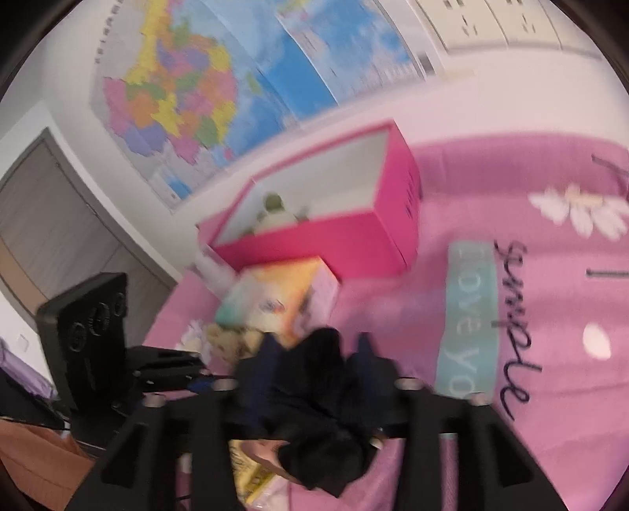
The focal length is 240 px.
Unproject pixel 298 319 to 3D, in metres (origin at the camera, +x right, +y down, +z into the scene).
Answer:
(-0.015, 0.038, 0.214)

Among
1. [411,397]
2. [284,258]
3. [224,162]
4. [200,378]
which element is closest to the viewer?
[411,397]

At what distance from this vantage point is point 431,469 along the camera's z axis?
0.131 feet

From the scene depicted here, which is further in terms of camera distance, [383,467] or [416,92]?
[416,92]

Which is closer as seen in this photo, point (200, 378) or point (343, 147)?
point (200, 378)

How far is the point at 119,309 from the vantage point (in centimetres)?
13.7

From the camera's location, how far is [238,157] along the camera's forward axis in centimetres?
44.5

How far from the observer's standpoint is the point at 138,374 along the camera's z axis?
0.472 ft

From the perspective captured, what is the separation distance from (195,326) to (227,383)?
36.1 centimetres

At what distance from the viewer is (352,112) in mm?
287

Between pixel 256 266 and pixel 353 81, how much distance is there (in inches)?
11.23

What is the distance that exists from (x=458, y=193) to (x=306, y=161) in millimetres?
229

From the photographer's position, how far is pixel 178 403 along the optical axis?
0.07 m

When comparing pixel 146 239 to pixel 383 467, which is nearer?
pixel 383 467

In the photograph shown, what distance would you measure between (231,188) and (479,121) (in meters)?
0.53

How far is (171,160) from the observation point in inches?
20.91

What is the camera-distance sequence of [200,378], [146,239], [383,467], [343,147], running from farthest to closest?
[146,239] > [343,147] > [200,378] > [383,467]

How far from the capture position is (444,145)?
253 mm

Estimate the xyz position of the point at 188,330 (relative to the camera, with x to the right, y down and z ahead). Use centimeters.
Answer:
(-24.2, 10.1, 40.5)

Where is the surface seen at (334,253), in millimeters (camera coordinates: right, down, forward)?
(18, -23, 235)

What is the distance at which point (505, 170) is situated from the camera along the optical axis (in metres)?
0.22

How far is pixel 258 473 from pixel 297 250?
21.4 centimetres

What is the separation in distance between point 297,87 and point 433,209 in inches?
10.34
